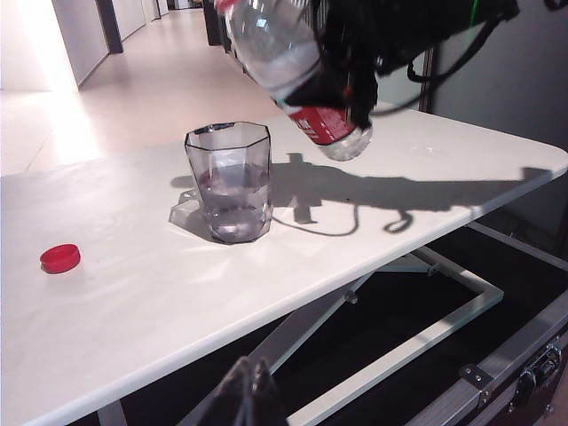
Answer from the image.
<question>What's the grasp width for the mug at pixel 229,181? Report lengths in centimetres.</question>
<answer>6.9 cm</answer>
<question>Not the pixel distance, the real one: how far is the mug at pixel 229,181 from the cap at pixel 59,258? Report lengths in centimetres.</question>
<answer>17.4 cm</answer>
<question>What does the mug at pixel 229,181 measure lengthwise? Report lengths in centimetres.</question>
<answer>12.4 cm</answer>
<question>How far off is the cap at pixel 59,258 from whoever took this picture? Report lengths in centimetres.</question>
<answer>37.6 cm</answer>
